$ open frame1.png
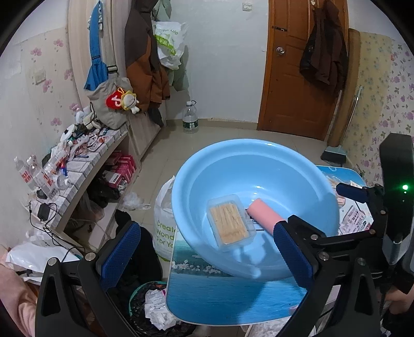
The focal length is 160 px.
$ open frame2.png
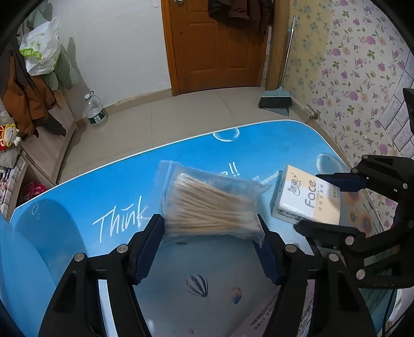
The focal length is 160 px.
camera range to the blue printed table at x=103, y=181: 15.1 centimetres.
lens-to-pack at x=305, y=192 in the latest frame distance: 11.4 centimetres.
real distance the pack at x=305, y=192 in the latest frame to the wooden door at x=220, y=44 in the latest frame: 139.6 centimetres.
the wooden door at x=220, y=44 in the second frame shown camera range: 98.3 centimetres.
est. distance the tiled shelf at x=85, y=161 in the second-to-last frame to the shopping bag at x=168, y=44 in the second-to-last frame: 80.5 centimetres.
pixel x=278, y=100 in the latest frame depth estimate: 109.4 centimetres.
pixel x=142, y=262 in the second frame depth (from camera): 6.9 centimetres.
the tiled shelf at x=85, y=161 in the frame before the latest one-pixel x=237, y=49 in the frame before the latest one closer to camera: The tiled shelf at x=85, y=161 in the frame before the latest one.
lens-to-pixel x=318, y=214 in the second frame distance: 10.3 centimetres.
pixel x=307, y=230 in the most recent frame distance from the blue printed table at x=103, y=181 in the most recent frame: 20.5 centimetres.
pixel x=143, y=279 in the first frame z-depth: 54.2 centimetres.
